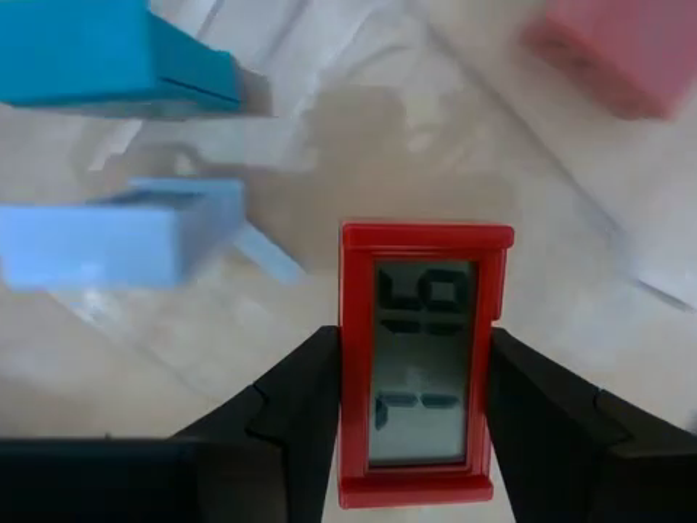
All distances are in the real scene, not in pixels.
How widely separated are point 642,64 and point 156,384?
0.185m

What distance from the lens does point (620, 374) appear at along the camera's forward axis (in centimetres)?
17.5

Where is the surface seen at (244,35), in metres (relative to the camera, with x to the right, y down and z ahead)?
(-0.031, -0.068, 0.142)

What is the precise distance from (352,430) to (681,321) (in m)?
0.144

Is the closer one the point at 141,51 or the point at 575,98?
the point at 141,51

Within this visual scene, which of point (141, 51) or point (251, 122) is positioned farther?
point (251, 122)

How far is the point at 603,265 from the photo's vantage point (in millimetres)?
163

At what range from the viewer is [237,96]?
140 mm

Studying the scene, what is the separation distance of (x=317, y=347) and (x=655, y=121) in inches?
5.39

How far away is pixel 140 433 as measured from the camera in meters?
0.180

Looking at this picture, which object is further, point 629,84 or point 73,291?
point 73,291

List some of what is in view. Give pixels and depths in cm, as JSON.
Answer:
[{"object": "teal block", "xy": [79, 53], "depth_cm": 8.4}, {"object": "pale blue block", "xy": [113, 238], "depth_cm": 9.2}, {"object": "blurred red block", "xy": [629, 58], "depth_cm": 11.9}, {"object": "small red-framed digital clock", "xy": [414, 362], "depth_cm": 9.8}]

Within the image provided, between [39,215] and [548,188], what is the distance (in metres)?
0.142

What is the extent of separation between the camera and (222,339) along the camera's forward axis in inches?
6.67

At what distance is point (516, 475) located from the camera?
8.0 cm

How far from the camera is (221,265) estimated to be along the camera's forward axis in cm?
16.1

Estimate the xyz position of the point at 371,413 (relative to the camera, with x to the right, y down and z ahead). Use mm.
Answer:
(5, 32, 99)

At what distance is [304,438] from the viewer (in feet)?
0.221
